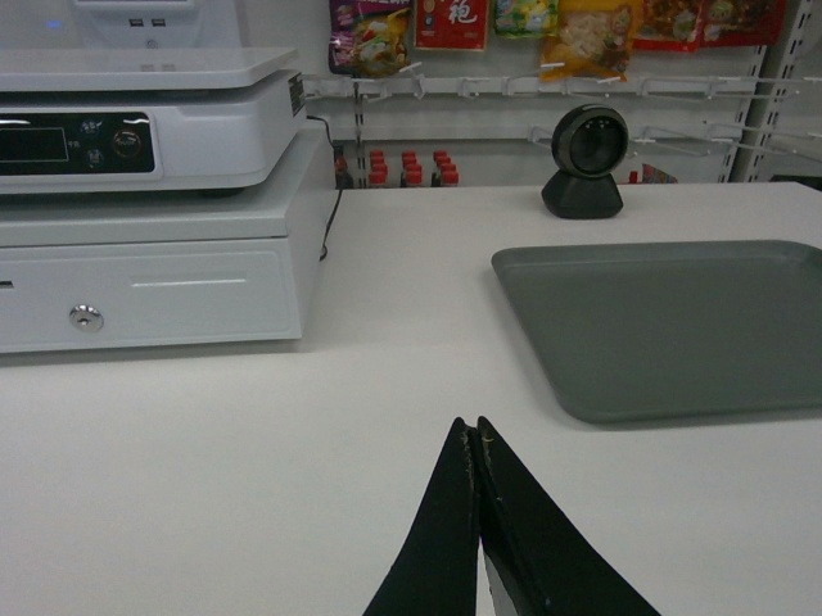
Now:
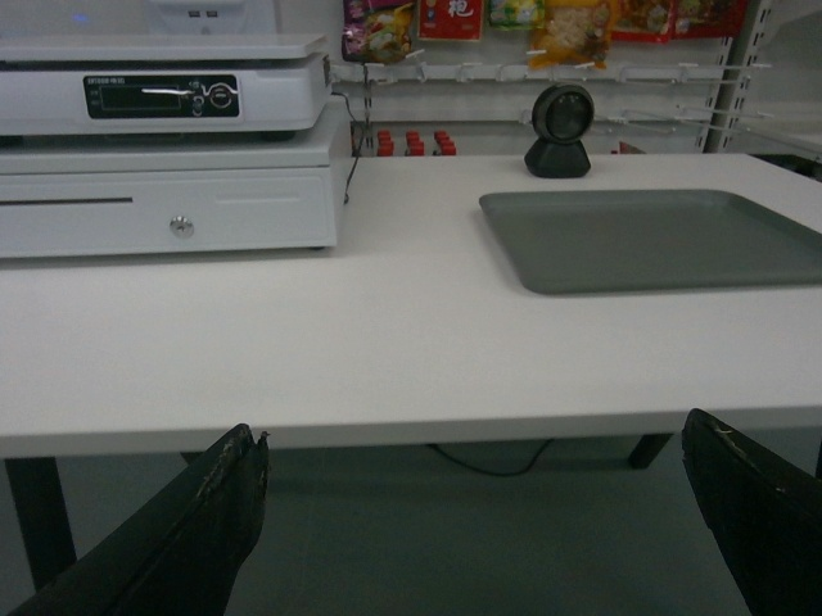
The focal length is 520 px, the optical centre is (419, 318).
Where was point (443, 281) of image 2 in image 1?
[448, 396]
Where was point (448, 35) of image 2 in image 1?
[449, 44]
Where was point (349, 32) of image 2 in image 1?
[337, 41]
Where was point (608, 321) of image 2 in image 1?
[693, 478]
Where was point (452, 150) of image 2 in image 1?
[454, 176]
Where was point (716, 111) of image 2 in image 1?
[746, 127]
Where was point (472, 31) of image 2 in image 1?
[475, 40]
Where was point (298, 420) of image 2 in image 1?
out of view
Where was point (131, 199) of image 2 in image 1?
[11, 283]
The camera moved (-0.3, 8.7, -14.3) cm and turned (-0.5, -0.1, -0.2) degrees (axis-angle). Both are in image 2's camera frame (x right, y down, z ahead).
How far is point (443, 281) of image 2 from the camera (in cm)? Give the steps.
Match in image 1: (448, 396)
Lens distortion: small
With the camera's turn undone = (448, 396) rotated by (0.5, 0.1, 0.2) degrees = (449, 391)
Disparity in y = 391 - 281 = 110 px
Pixels from centre = 391 - 318 = 73 px
Depth = (focal length * move down - pixels from centre * move ahead) / disparity = (520 * 8.7 - 73 * (-14.3)) / 110 = (4524 - (-1043.9)) / 110 = 5567.9 / 110 = 50.6 cm
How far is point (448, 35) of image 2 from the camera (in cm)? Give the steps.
Match in image 1: (449, 44)
Lens distortion: small
With the camera's turn undone = (449, 44) rotated by (0.5, 0.1, 0.2) degrees = (451, 38)
Disparity in x = 451 - 448 = 3 px, too small to triangulate
Depth ≈ 123.8 cm
